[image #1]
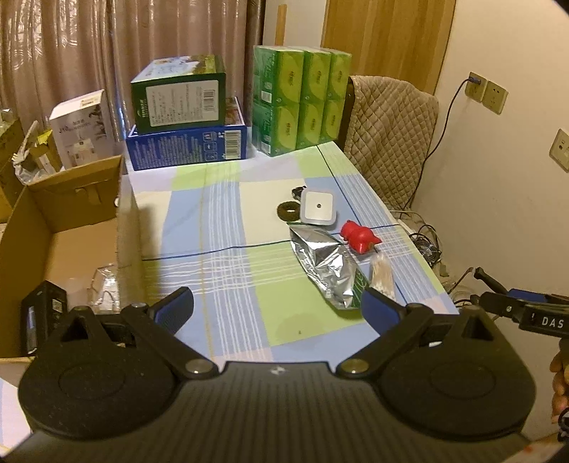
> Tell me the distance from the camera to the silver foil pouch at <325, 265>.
15.2 in.
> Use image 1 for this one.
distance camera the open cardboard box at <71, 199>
14.8 in.
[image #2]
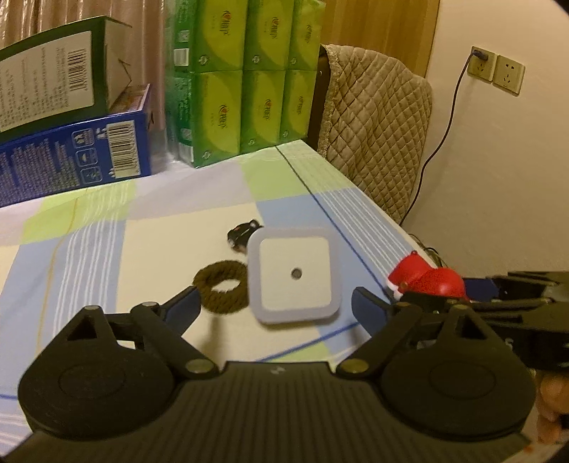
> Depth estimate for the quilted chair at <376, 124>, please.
23.1 in.
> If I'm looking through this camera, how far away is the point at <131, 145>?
11.1 in.
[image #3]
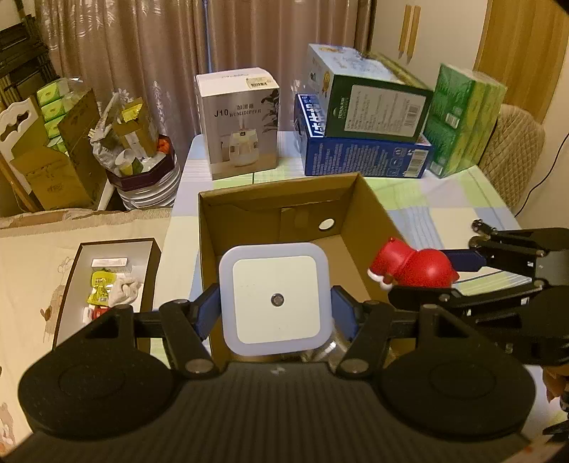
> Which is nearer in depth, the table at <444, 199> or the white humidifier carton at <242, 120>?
The white humidifier carton.
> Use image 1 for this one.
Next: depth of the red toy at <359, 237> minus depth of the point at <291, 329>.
3.3 in.
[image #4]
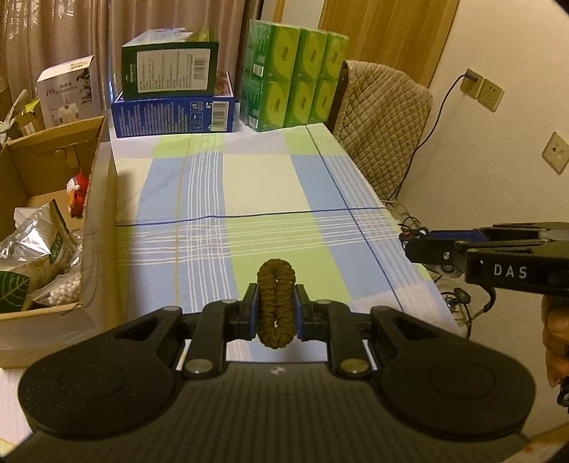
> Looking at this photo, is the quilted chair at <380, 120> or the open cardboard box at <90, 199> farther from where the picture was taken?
The quilted chair.
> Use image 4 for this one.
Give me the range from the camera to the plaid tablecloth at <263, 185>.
18.9 in.
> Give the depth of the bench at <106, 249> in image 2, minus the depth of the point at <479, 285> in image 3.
-6.0 in.
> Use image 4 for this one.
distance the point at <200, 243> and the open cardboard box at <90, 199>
6.9 in.
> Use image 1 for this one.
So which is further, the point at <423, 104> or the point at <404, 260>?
The point at <423, 104>.
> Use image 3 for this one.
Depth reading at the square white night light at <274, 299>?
5.4 in.
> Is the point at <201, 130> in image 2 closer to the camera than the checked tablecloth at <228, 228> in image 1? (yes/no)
Yes.
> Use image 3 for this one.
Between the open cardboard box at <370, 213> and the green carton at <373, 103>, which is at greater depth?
The green carton.
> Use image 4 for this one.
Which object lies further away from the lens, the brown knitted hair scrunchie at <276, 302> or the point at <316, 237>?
The point at <316, 237>.
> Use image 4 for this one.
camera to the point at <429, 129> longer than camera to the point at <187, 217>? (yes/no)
Yes.
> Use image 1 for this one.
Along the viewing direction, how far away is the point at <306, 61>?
20.4 in.
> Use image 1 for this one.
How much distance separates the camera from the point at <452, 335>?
2.5 in.
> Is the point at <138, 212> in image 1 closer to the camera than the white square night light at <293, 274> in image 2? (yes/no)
No.
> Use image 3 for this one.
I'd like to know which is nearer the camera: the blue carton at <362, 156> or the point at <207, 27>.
The blue carton at <362, 156>.
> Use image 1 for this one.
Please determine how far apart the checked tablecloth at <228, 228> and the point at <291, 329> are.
8.4 in.
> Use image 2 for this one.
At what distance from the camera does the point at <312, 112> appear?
20.2 in.
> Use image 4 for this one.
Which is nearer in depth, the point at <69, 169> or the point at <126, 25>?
The point at <69, 169>.
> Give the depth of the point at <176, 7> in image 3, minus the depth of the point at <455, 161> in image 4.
5.9 in.
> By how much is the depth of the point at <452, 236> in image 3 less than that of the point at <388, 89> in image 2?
4.2 in.
